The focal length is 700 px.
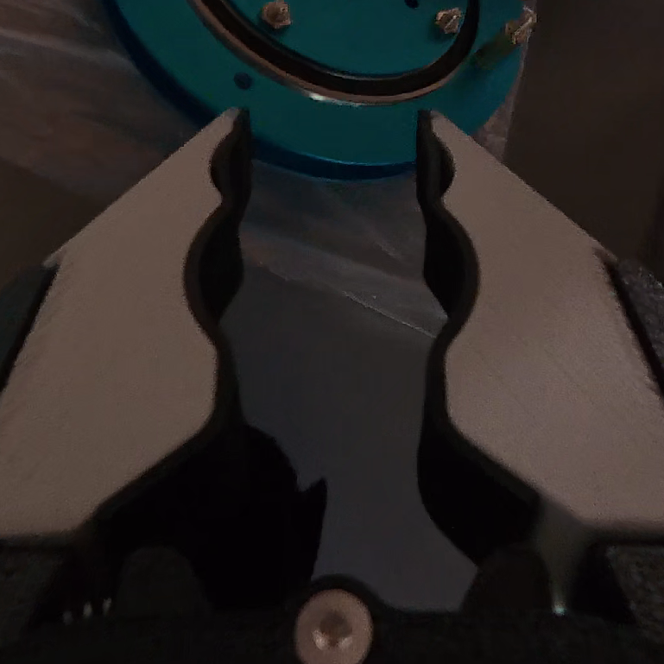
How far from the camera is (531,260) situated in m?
0.093

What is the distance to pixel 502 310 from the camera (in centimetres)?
8.7

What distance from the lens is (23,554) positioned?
6.6 centimetres

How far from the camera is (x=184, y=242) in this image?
0.317 feet

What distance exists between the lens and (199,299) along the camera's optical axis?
0.092 m

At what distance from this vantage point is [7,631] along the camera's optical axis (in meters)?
0.062

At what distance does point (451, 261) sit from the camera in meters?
0.102

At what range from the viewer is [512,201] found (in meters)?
0.103

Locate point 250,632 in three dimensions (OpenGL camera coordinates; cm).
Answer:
(-0.6, -2.1, -5.8)

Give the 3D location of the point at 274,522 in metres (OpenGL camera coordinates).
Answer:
(-0.012, -0.038, -0.163)

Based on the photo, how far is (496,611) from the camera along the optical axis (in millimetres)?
62
